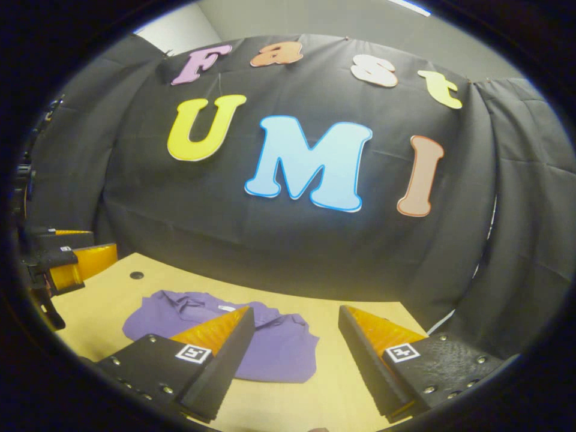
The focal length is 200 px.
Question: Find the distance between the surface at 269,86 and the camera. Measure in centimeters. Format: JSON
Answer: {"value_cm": 54.2}

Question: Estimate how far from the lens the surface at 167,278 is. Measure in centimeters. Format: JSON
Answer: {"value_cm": 53.8}

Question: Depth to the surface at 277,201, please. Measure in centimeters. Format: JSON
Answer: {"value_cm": 56.1}

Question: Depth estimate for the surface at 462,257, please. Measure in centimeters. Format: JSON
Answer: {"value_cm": 48.1}

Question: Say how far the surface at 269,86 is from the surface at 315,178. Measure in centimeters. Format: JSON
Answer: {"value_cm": 43.5}

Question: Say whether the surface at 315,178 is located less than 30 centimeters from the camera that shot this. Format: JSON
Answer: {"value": false}

